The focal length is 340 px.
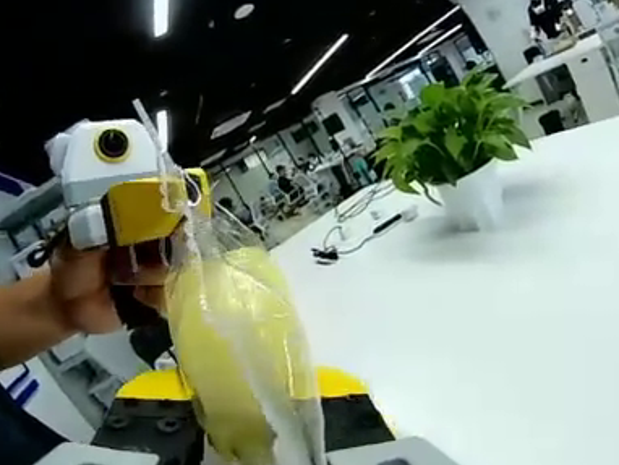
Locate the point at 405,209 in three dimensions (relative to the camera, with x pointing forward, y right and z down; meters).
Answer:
(1.074, 0.313, -0.069)

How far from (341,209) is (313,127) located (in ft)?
14.45

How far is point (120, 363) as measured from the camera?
1.12 metres

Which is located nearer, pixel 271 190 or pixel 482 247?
pixel 482 247

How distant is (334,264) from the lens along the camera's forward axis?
3.501 ft

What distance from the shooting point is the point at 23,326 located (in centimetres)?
22.7

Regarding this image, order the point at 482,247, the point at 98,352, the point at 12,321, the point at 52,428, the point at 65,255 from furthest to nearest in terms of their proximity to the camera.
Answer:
the point at 52,428 > the point at 98,352 > the point at 482,247 > the point at 12,321 > the point at 65,255

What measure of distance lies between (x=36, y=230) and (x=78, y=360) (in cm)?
169.3

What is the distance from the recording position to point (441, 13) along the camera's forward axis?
469.1cm

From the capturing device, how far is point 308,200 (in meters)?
5.58

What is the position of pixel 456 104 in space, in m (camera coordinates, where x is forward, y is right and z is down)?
(0.605, 0.302, -0.244)

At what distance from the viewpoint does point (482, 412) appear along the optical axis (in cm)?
30.3

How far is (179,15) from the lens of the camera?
2.53 metres

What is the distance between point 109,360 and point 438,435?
119.7 centimetres

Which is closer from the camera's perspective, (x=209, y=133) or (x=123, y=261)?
(x=123, y=261)

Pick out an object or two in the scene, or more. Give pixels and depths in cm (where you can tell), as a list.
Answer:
- potted plant (454, 143): 57.2 cm
- white table (566, 302)

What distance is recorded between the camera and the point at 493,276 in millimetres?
531

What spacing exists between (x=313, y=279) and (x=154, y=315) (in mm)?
820
